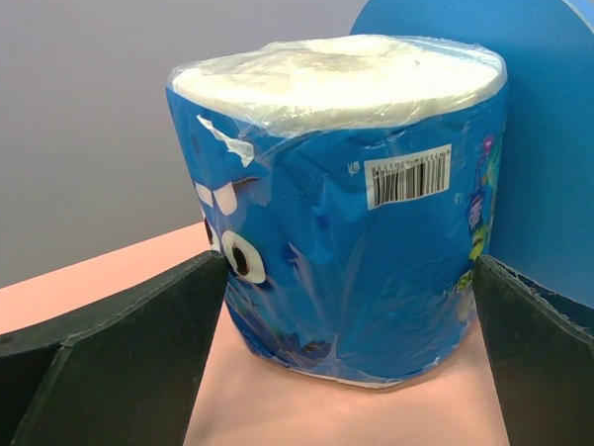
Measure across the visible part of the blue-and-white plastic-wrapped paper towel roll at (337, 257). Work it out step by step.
Real size ~ 12.0 cm
Edges: (337, 39), (337, 380)
Size in pixels = 380 - 39 = 341 px
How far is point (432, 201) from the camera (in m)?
0.114
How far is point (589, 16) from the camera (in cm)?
13.4
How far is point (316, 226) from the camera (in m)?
0.111
